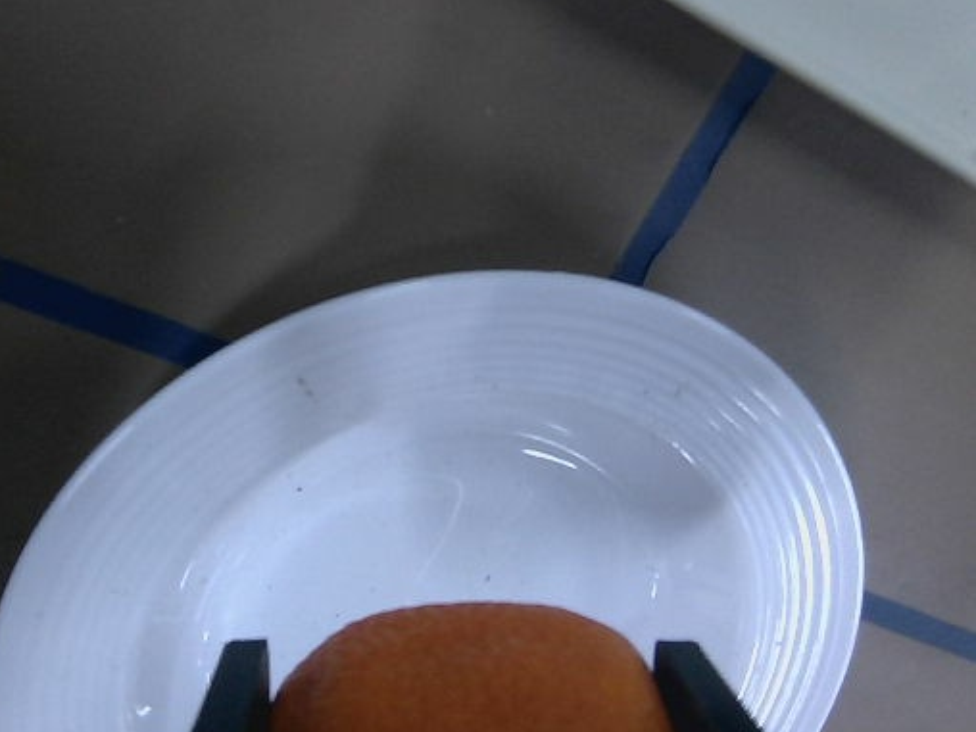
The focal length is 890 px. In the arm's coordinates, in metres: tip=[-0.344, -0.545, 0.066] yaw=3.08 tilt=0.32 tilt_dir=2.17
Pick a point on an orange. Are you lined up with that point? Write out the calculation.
Orange: at (483, 713)
Going straight down, the gripper lands at: (456, 686)
Gap right in the picture: about -0.001 m
Gap up in the picture: about 0.009 m (measured parallel to the ground, though from here the point appears below the landing spot)
Picture right, in the arm's axes = (cos(yaw), sin(yaw)) = (cos(3.08), sin(3.08)) = (-0.998, 0.062)
Picture up, in the arm's axes = (-sin(yaw), cos(yaw)) = (-0.062, -0.998)
Move = gap right * picture right + gap up * picture up = -0.001 * (-0.998, 0.062) + 0.009 * (-0.062, -0.998) = (0.000, -0.009) m
Target = tip + move = (-0.344, -0.545) + (0.000, -0.009) = (-0.344, -0.554) m
Distance to move = sqrt(0.000^2 + (-0.009)^2) = 0.009 m
Lined up (within 0.02 m)? 0.009 < 0.02, so yes
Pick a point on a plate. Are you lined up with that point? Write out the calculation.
Plate: at (483, 435)
Going straight down, the gripper lands at: (456, 686)
Gap right in the picture: about 0.023 m
Gap up in the picture: about 0.021 m
Picture right, in the arm's axes = (cos(yaw), sin(yaw)) = (cos(3.08), sin(3.08)) = (-0.998, 0.062)
Picture up, in the arm's axes = (-sin(yaw), cos(yaw)) = (-0.062, -0.998)
Move = gap right * picture right + gap up * picture up = 0.023 * (-0.998, 0.062) + 0.021 * (-0.062, -0.998) = (-0.024, -0.020) m
Target = tip + move = (-0.344, -0.545) + (-0.024, -0.020) = (-0.368, -0.565) m
Distance to move = sqrt((-0.024)^2 + (-0.020)^2) = 0.031 m
Lined up (within 0.02 m)? 0.031 >= 0.02, so no
